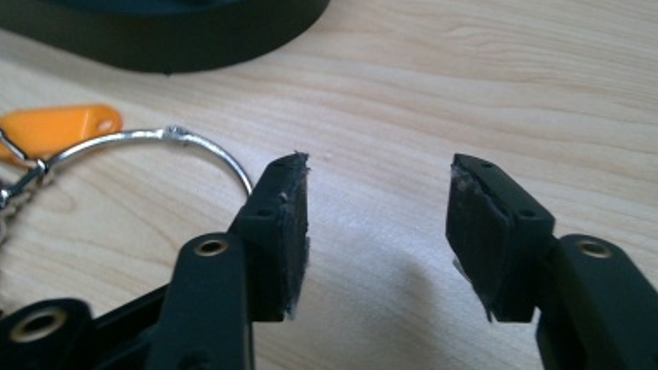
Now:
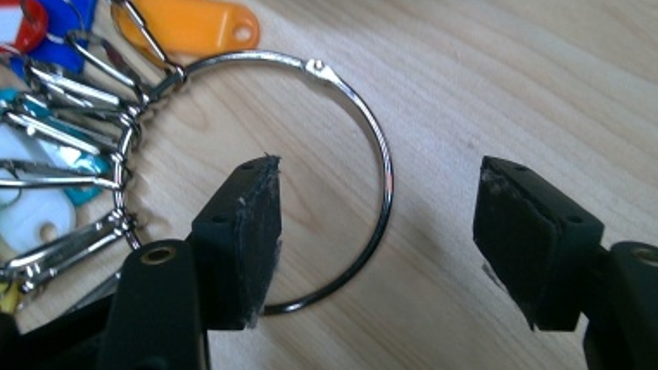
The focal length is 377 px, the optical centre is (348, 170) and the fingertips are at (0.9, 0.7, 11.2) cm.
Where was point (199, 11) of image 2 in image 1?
[61, 116]
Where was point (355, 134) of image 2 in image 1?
[218, 177]
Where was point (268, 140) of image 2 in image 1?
[136, 204]
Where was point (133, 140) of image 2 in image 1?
out of view
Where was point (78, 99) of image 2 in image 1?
out of view
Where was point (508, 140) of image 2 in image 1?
[358, 147]
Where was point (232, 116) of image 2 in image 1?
[99, 192]
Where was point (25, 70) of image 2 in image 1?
out of view
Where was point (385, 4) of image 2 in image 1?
[231, 76]
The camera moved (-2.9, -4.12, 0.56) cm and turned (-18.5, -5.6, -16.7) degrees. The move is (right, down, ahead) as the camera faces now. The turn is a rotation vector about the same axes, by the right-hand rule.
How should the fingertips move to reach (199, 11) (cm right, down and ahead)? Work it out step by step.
Same point in image 1: (61, 116)
Lens distortion: small
With the camera's turn undone = (61, 116) rotated by (18.5, 5.6, 16.7) degrees = (127, -94)
Disparity in y = -94 - 11 = -105 px
Pixels from centre = -94 - 170 = -264 px
Depth = (focal length * move down - pixels from centre * move ahead) / disparity = (377 * (-4.12) - (-264) * 0.56) / (-105) = (-1553.24 - (-147.84)) / (-105) = -1405.4 / (-105) = 13.4 cm
Right of the camera = (x - centre x) * depth / focal length = (199 - 348) * 13.4 / 377 = -5.3 cm
Down from the camera = (y - centre y) * depth / focal length = (11 - 170) * 13.4 / 377 = -5.7 cm
From the fingertips = (right, down, depth) - fingertips = (-5.3, -5.7, 13.4) - (0.9, 0.7, 11.2) = (-6.2, -6.4, 2.2) cm
Between the fingers? no
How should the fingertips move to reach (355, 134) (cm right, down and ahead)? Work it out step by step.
Same point in image 1: (218, 177)
Lens distortion: small
With the camera's turn undone = (218, 177) rotated by (18.5, 5.6, 16.7) degrees = (273, 20)
Disparity in y = 20 - 134 = -114 px
Pixels from centre = 20 - 170 = -150 px
Depth = (focal length * move down - pixels from centre * move ahead) / disparity = (377 * (-4.12) - (-150) * 0.56) / (-114) = (-1553.24 - (-84)) / (-114) = -1469.24 / (-114) = 12.9 cm
Right of the camera = (x - centre x) * depth / focal length = (355 - 348) * 12.9 / 377 = 0.2 cm
Down from the camera = (y - centre y) * depth / focal length = (134 - 170) * 12.9 / 377 = -1.2 cm
From the fingertips = (right, down, depth) - fingertips = (0.2, -1.2, 12.9) - (0.9, 0.7, 11.2) = (-0.7, -1.9, 1.7) cm
Between the fingers? no
